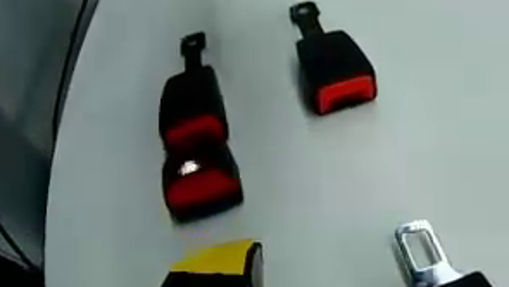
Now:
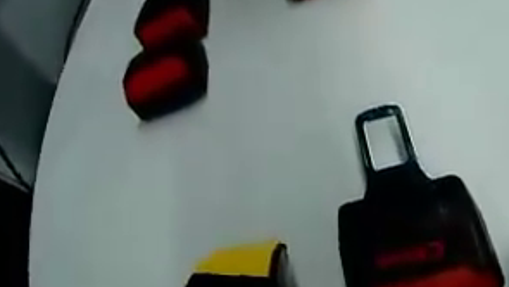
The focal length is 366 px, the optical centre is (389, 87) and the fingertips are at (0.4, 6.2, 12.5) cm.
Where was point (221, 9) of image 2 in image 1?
[236, 109]
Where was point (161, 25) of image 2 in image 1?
[187, 130]
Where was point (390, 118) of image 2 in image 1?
[422, 232]
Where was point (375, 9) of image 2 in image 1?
[386, 133]
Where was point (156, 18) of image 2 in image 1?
[181, 122]
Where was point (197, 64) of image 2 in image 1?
[231, 172]
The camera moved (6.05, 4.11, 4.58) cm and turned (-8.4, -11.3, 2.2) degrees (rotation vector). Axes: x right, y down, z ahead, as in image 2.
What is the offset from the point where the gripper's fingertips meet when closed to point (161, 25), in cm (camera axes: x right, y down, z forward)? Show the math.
Match in image 1: (187, 130)
Lens distortion: too large to triangulate
Depth by eye ~ 20.6 cm
Right of the camera ~ -15.1 cm
Down from the camera ~ -4.1 cm
From the fingertips = (right, down, depth) - fingertips = (-15.1, -4.1, 20.6) - (0.4, 6.2, 12.5) = (-15.5, -10.3, 8.1) cm
Between the fingers? no
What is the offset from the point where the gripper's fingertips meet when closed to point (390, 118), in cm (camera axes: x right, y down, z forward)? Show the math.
Match in image 1: (422, 232)
Lens distortion: small
Corrected for the turn = (422, 232) rotated by (8.4, 11.3, -2.2) degrees = (498, 174)
Parallax in x = 498 - 390 = 108 px
Pixels from centre = 498 - 389 = 109 px
Depth = (focal length * move right - pixels from centre * move ahead) / parallax = (366 * 6.05 - 109 * 4.58) / 108 = (2214.3 - 499.22) / 108 = 1715.08 / 108 = 15.9 cm
Right of the camera = (x - centre x) * depth / focal length = (390 - 389) * 15.9 / 366 = 0.0 cm
Down from the camera = (y - centre y) * depth / focal length = (118 - 87) * 15.9 / 366 = 1.3 cm
From the fingertips = (right, down, depth) - fingertips = (0.0, 1.3, 15.9) - (0.4, 6.2, 12.5) = (-0.4, -4.9, 3.4) cm
Between the fingers? no
